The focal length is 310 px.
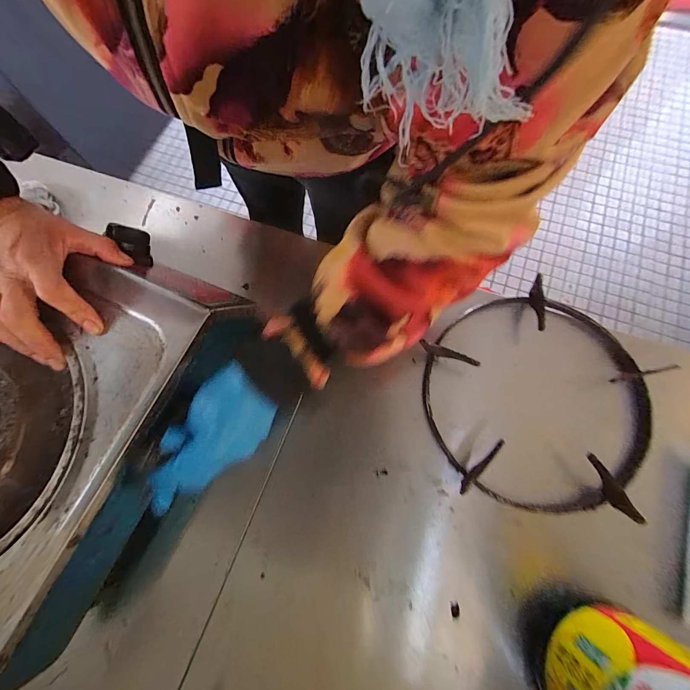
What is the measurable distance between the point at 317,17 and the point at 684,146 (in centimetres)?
191.3

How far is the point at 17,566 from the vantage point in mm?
214

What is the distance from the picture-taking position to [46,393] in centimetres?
26.2

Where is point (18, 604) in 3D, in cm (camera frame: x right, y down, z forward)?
(-22.3, 17.8, 20.6)

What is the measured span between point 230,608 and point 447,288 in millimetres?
358

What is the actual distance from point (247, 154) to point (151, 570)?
48.4 centimetres

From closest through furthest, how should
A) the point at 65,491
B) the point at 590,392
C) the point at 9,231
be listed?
1. the point at 65,491
2. the point at 9,231
3. the point at 590,392

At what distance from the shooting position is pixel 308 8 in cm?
14.3

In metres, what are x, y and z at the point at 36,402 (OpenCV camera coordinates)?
(-0.260, 0.050, 0.257)

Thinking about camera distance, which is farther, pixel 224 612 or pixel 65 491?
pixel 224 612

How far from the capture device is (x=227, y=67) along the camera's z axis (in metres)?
0.17

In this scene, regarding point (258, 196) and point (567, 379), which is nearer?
point (567, 379)

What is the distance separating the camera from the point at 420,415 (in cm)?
34.1

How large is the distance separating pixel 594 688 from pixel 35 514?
1.347ft

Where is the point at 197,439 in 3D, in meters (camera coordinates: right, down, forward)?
(-0.118, 0.076, 0.246)

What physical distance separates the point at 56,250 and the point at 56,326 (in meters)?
0.07

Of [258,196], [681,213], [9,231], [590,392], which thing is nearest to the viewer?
[9,231]

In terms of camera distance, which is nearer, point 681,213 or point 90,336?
point 90,336

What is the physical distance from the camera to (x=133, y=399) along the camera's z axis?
0.25 meters

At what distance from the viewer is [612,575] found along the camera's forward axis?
30.1cm

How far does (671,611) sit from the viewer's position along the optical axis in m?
0.28

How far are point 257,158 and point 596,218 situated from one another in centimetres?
146.3

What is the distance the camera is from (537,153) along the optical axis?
171 millimetres
